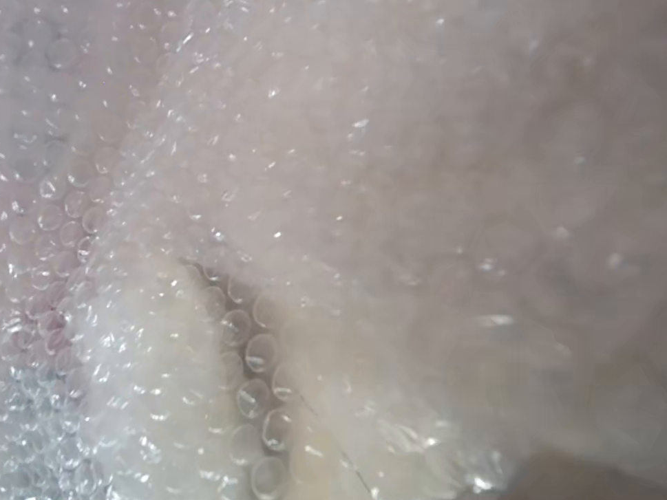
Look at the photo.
From where the picture was taken, point [573, 346] is about 88 mm away.
Looking at point [63, 250] and point [457, 250], the camera sits closer to point [457, 250].
From point [573, 346] to point [63, 250] it is 133 mm.
In the comparison between point [557, 223] and point [54, 307], the closer to the camera is point [557, 223].
The camera is separated from point [464, 50] by 105 mm.
Point [464, 50] and point [457, 250] are 37 mm apart.
A straight line from point [557, 223] to point [54, 307] would be 129 mm long.
The z-distance from the camera to point [360, 256] is 116 mm.
